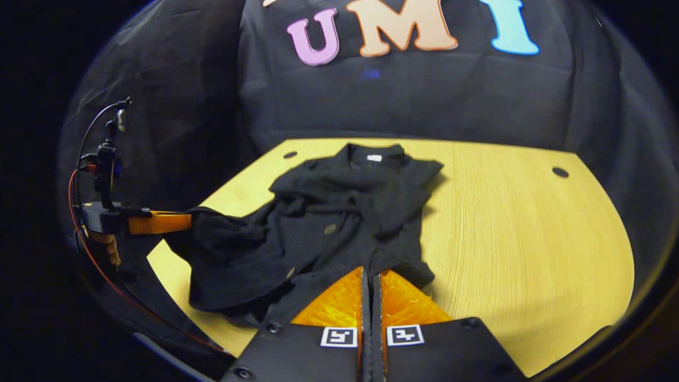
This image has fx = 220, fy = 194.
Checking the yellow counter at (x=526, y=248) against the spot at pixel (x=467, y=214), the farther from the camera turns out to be the spot at pixel (x=467, y=214).
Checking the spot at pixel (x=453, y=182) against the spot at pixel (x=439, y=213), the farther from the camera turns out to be the spot at pixel (x=453, y=182).
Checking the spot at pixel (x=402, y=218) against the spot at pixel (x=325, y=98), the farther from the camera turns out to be the spot at pixel (x=325, y=98).
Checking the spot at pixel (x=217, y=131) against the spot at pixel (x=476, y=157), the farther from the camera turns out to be the spot at pixel (x=217, y=131).
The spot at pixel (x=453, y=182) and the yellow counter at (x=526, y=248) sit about 8.7 inches from each other.
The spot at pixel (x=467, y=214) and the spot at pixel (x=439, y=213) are 1.9 inches apart.
